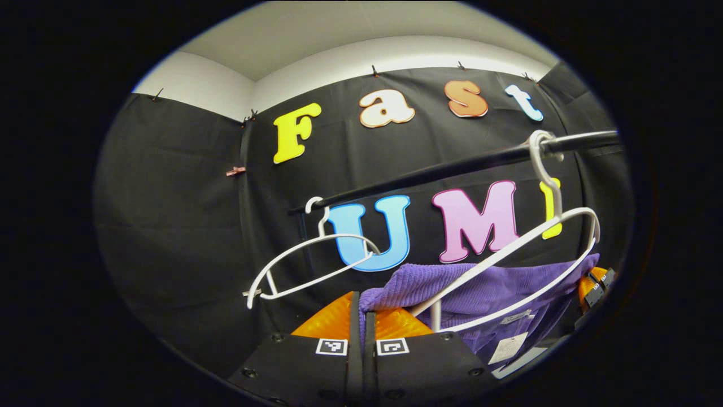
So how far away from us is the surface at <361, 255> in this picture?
68.6 cm
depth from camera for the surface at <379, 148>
68.2 cm
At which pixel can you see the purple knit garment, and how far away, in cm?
<486, 290>, 13.3 cm
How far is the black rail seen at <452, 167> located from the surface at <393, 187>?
7.8 cm
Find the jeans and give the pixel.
not in the image
